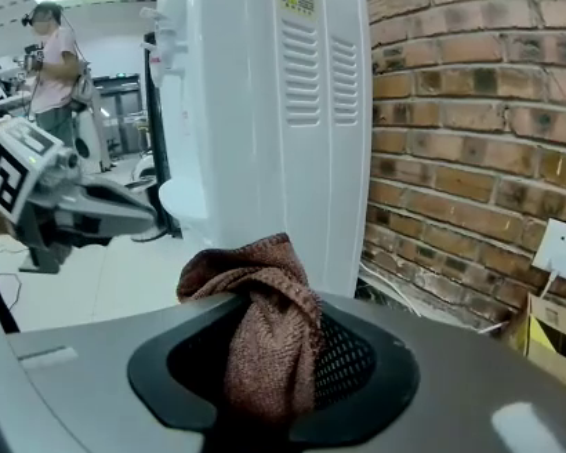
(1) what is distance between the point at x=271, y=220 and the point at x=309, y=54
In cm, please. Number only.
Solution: 20.1
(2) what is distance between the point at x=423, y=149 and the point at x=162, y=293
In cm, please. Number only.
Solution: 91.0
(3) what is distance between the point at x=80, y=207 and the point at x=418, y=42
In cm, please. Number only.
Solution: 58.2
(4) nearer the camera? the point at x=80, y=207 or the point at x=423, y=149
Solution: point at x=80, y=207
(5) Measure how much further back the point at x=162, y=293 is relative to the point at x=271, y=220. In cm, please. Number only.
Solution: 47.3
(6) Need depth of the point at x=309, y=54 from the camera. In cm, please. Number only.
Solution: 18.9
